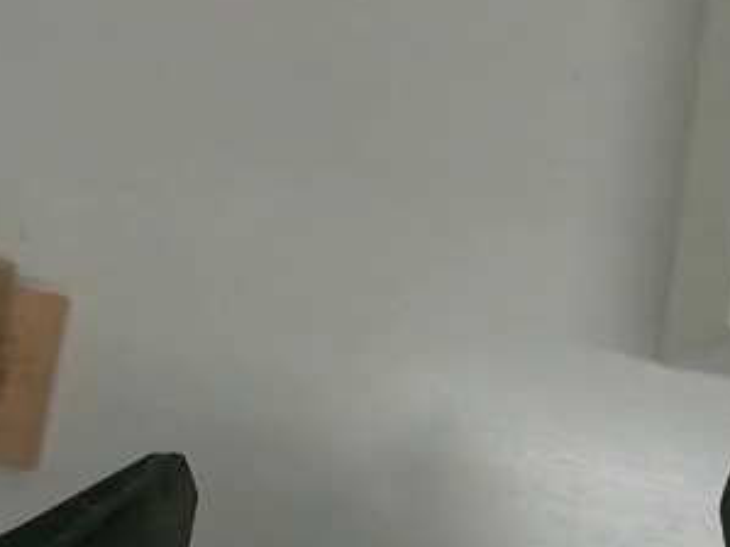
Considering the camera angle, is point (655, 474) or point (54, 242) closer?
point (655, 474)

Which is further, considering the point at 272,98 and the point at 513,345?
the point at 272,98

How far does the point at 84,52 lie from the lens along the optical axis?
0.457 meters

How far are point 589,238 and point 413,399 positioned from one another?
107 millimetres

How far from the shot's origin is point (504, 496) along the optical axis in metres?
0.405

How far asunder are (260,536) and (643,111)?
0.256 meters

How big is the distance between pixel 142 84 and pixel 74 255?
0.083 metres

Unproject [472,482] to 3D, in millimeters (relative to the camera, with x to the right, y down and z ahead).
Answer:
(47, 90, 407)

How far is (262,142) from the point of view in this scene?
17.46 inches

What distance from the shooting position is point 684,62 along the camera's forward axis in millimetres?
441

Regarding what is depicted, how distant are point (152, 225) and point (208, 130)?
50 millimetres

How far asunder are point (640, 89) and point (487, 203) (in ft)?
0.297

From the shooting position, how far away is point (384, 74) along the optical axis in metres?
0.447

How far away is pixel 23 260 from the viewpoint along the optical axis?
0.438 m

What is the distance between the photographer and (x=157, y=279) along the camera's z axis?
0.433 m

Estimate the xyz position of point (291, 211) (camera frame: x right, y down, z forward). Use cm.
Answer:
(-3.1, -2.7, 43.6)

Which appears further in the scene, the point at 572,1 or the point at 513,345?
the point at 572,1

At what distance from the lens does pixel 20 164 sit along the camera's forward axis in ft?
1.467

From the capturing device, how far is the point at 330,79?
0.448 metres

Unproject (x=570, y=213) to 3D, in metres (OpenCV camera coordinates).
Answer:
(0.093, -0.027, 0.429)

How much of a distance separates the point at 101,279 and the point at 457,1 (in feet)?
0.671
